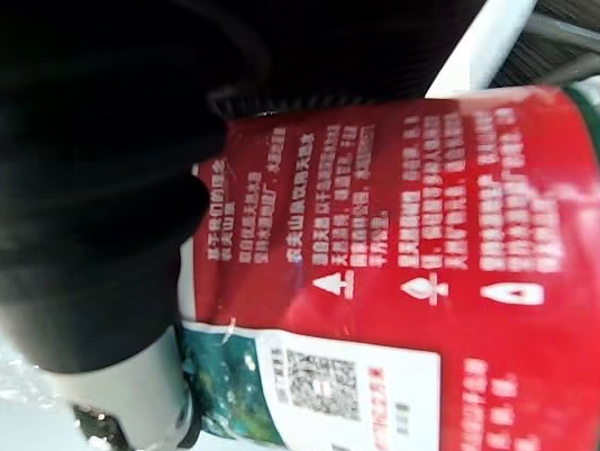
Query: Looking at this photo, what's the depth of the spot at (274, 135)? Use a full sentence.
Result: The spot at (274, 135) appears at a camera distance of 67 millimetres.
Query: the depth at the spot at (339, 324)? Use a full sentence.
Result: The distance from the camera to the spot at (339, 324) is 57 millimetres.
Query: Can you tell how far the spot at (436, 243) is from the camera? Use a full sentence.
Result: From the viewpoint of this photo, the spot at (436, 243) is 56 millimetres away.
Query: What's the camera's distance to the spot at (348, 441)? Use a full sentence.
Result: From the viewpoint of this photo, the spot at (348, 441) is 63 millimetres away.
Query: Could you tell me how far apart the spot at (354, 380) and the spot at (348, 441) really are? Use a full sentence.
Result: distance from the spot at (354, 380) to the spot at (348, 441) is roughly 14 millimetres
Query: What is the Euclidean distance between the spot at (96, 317) and the spot at (436, 243)? Use a full sentence.
Result: In the real scene, the spot at (96, 317) and the spot at (436, 243) are separated by 56 millimetres, point to point.
Query: Could you estimate how far the spot at (443, 29) is from the camera? Use a full sentence.
Result: Seen from the camera, the spot at (443, 29) lies at a depth of 63 millimetres.
